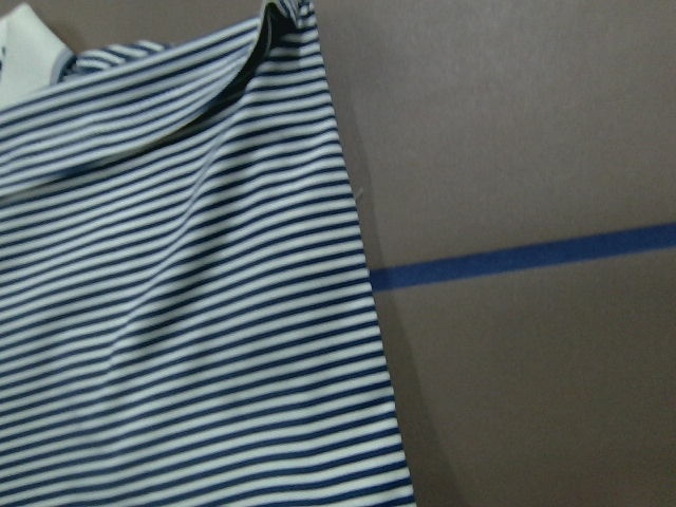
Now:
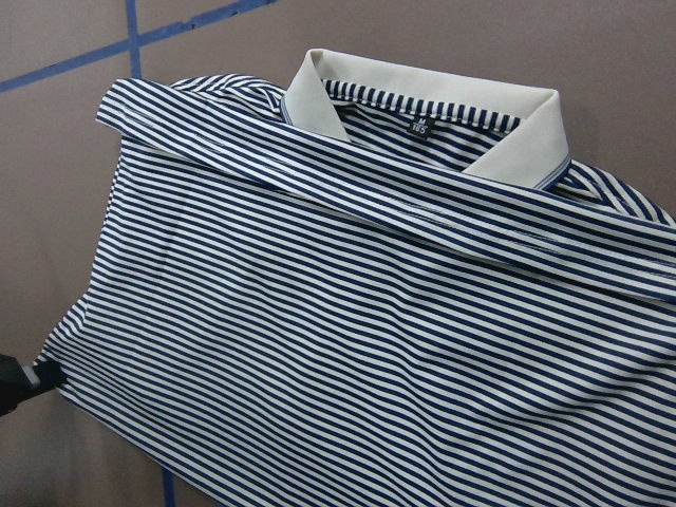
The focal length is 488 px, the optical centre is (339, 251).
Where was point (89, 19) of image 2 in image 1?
out of view
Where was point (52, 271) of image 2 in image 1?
out of view
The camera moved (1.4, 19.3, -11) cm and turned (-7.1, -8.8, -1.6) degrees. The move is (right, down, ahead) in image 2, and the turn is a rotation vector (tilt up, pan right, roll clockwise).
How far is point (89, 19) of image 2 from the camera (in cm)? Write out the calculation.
In image 1: out of view, so can't triangulate
Depth ≈ 41.5 cm
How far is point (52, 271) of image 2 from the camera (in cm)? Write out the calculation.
In image 1: out of view, so can't triangulate
Depth ≈ 42.9 cm
